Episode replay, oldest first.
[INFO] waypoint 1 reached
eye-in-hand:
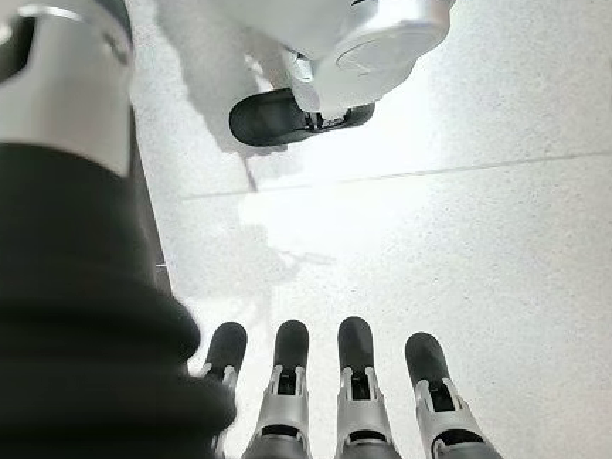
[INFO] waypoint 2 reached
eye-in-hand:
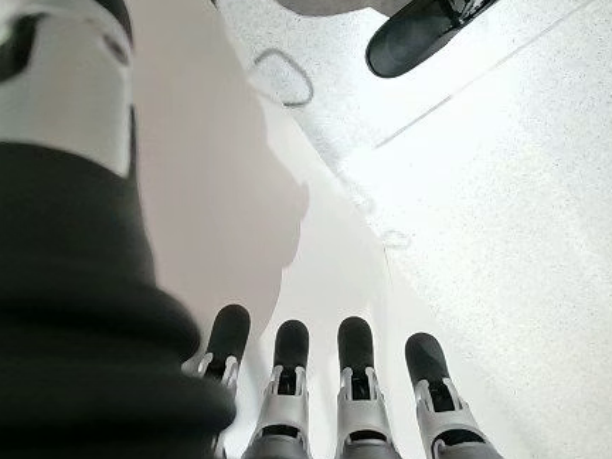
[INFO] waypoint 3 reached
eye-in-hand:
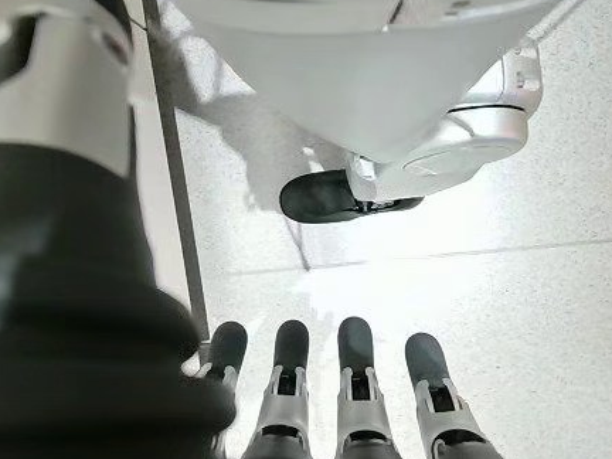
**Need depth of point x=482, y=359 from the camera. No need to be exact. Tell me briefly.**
Close to 54 centimeters.

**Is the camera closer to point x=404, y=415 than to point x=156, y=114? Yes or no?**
no

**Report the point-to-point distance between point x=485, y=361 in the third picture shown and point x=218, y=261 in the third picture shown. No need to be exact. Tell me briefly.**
Roughly 38 centimeters in a straight line.

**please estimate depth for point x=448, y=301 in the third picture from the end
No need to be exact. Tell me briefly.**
About 61 centimeters from the camera.

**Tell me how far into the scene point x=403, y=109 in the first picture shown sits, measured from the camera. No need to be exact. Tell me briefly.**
It's roughly 56 centimeters from the lens.

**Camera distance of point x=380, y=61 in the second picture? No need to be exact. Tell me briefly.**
56 centimeters.

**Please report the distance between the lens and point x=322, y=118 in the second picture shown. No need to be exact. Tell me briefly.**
I'd estimate 60 centimeters.

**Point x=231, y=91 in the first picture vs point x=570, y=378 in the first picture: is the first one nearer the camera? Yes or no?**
yes

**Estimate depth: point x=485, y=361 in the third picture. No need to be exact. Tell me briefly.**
I'd estimate 54 centimeters.

